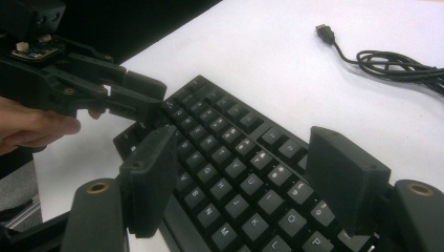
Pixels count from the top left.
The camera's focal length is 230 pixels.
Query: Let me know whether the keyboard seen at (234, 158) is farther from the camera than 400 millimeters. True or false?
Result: False
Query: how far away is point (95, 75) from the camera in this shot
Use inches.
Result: About 8.4 inches
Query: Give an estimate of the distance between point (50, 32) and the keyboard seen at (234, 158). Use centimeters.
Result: About 18.7 centimeters
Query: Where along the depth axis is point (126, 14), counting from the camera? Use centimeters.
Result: About 41.2 centimeters
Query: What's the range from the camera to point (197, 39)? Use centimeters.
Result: About 38.1 centimeters
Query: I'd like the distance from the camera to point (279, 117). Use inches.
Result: About 9.0 inches
